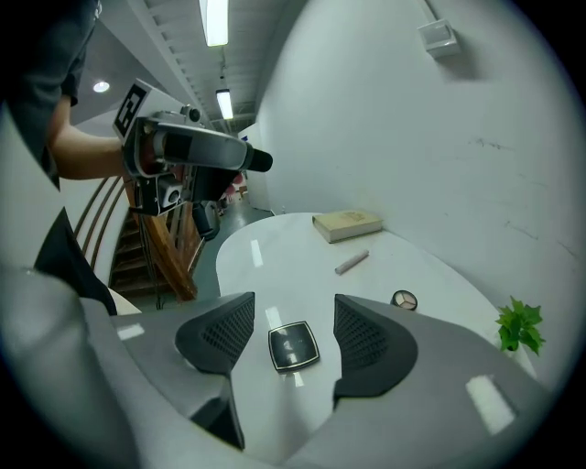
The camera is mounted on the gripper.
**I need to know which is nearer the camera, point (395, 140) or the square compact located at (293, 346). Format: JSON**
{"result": "square compact located at (293, 346)"}

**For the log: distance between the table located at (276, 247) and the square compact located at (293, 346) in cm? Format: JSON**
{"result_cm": 30.4}

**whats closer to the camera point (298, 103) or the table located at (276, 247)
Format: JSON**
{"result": "table located at (276, 247)"}

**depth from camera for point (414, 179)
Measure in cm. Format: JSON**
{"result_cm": 31.8}

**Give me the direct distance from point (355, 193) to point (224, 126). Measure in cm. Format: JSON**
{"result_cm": 459.9}

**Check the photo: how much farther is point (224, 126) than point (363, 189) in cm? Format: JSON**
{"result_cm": 275.6}

